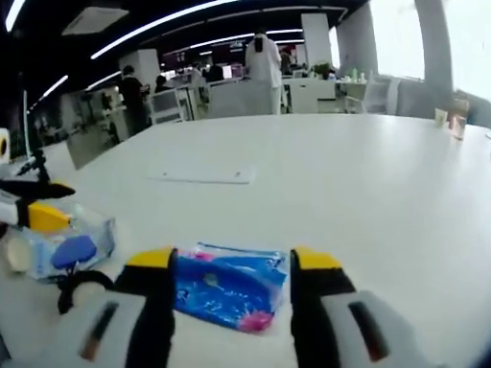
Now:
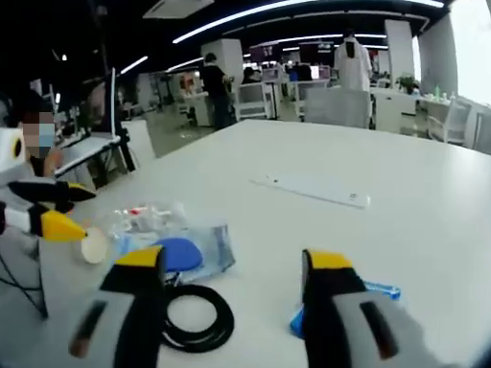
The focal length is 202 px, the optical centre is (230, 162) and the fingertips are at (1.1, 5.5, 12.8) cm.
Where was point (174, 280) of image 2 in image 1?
[72, 269]
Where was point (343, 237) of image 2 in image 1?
[224, 212]
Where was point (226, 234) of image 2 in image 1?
[113, 225]
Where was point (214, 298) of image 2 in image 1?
[109, 283]
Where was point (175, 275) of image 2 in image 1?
[73, 264]
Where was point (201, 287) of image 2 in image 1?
[95, 272]
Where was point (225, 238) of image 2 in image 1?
[112, 228]
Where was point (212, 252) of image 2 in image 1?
[102, 242]
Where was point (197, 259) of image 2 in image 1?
[90, 249]
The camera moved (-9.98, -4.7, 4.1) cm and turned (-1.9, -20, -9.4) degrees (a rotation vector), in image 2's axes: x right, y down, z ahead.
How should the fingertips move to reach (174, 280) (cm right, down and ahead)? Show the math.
In image 1: (72, 269)
Lens distortion: too large to triangulate
Depth: about 24.7 cm
Right of the camera: about -8.1 cm
Down from the camera: about 17.0 cm
Offset = (right, down, depth) - fingertips = (-8.1, 17.0, 24.7) - (1.1, 5.5, 12.8) = (-9.2, 11.5, 11.9) cm
Between the fingers? no
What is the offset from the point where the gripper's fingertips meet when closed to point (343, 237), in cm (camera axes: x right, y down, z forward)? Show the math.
In image 1: (224, 212)
Lens distortion: too large to triangulate
Depth: about 29.1 cm
Right of the camera: about 19.7 cm
Down from the camera: about 12.9 cm
Offset = (right, down, depth) - fingertips = (19.7, 12.9, 29.1) - (1.1, 5.5, 12.8) = (18.6, 7.4, 16.3) cm
Between the fingers? no
